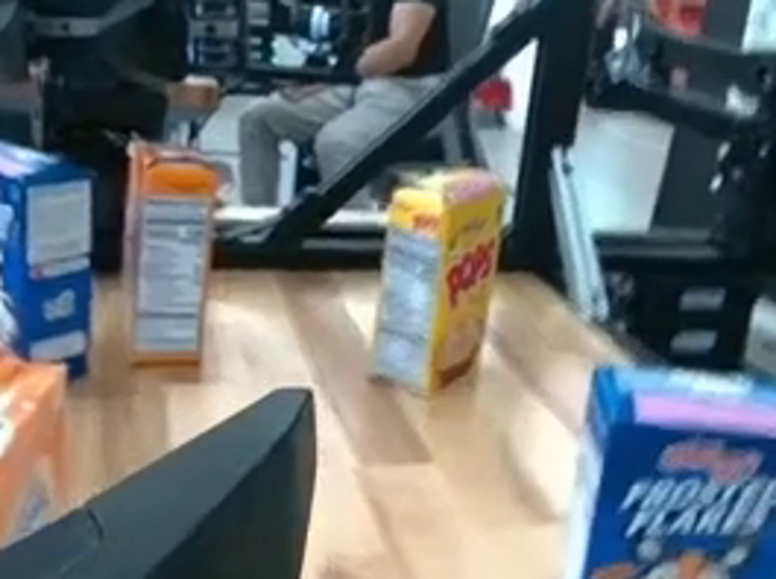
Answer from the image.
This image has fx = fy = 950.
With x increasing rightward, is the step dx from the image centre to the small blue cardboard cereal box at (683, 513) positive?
yes
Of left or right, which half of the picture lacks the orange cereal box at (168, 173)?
right
